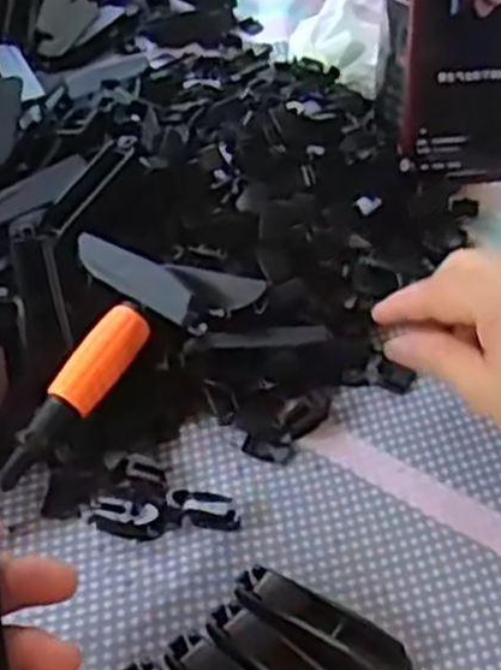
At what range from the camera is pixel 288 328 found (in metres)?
0.43

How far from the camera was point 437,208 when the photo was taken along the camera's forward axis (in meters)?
0.52

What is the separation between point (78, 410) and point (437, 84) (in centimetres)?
28.0

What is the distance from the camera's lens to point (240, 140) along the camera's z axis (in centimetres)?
47.6

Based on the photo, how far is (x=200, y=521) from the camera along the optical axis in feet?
1.21

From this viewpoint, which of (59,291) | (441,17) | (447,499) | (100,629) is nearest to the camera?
(100,629)

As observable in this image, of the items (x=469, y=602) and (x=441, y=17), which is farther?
(x=441, y=17)

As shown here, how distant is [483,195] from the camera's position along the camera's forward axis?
1.769 ft

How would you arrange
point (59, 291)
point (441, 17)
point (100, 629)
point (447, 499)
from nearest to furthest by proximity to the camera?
1. point (100, 629)
2. point (447, 499)
3. point (59, 291)
4. point (441, 17)

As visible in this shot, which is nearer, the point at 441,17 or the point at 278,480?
the point at 278,480

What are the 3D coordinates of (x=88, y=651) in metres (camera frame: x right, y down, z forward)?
(-0.059, 0.115, 0.332)

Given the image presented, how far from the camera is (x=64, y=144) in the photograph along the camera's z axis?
18.70 inches

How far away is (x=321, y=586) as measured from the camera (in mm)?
351

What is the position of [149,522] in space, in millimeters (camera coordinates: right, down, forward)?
(-41, 75, 366)

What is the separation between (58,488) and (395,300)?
164 mm

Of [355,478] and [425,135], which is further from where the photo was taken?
[425,135]

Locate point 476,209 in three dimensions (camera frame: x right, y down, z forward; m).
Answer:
(0.128, -0.071, 0.522)

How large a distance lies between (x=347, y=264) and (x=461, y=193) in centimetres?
11.7

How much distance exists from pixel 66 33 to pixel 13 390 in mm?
334

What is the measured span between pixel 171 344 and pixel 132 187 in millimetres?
86

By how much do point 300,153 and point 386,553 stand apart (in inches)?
8.66

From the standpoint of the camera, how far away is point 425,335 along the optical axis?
382 mm

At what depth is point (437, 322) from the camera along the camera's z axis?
1.232 feet
